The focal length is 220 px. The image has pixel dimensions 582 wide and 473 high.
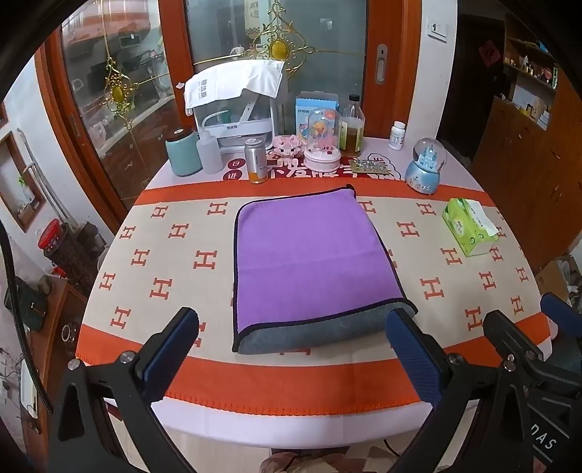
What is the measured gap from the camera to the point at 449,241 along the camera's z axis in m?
0.429

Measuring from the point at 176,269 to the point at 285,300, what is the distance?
0.231m

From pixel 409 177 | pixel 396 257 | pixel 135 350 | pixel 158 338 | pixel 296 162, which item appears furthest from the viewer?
pixel 296 162

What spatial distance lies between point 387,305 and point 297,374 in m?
0.179

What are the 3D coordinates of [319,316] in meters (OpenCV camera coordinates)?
(0.048, 0.110, 0.342)

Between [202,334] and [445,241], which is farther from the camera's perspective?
[445,241]

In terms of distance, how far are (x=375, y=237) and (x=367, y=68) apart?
2.050ft

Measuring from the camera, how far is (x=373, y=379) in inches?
10.85

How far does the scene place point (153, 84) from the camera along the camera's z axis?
0.638 meters

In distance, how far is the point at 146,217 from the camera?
0.515 metres

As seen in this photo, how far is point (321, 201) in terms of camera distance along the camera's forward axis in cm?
50.4

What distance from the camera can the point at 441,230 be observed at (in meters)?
0.451

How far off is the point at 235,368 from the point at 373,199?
473 mm

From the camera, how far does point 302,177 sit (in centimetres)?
58.2

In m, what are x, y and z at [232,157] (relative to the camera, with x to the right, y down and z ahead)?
(-0.186, -0.291, 0.674)

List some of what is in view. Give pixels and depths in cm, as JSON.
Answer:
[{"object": "patterned tablecloth", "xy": [175, 262], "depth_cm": 42.1}, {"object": "purple towel", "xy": [309, 255], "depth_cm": 41.7}]

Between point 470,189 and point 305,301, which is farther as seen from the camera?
point 470,189

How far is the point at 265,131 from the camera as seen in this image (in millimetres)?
621
